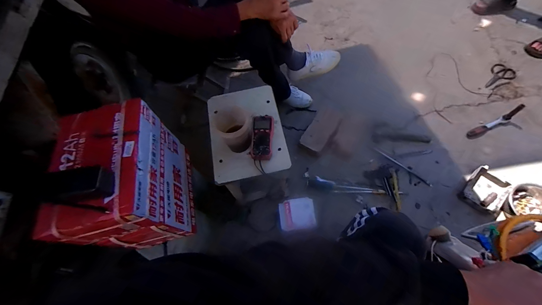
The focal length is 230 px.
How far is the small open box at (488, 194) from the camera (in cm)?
91.7
